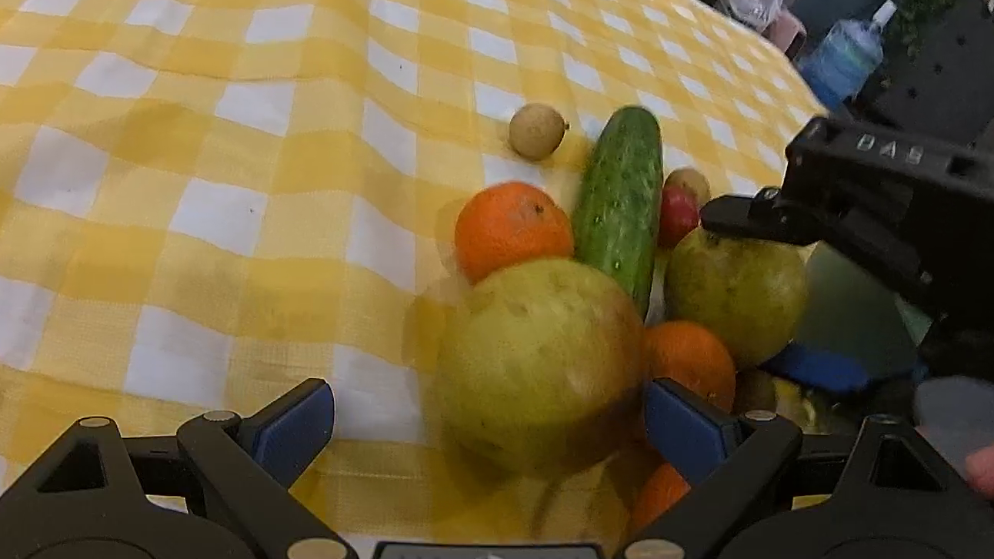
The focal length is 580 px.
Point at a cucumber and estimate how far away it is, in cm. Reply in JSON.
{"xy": [615, 217], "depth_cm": 22.1}
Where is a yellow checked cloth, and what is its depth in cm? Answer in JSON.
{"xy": [192, 105], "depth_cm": 20.0}
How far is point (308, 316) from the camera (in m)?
0.170
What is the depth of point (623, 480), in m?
0.189
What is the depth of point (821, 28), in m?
2.188
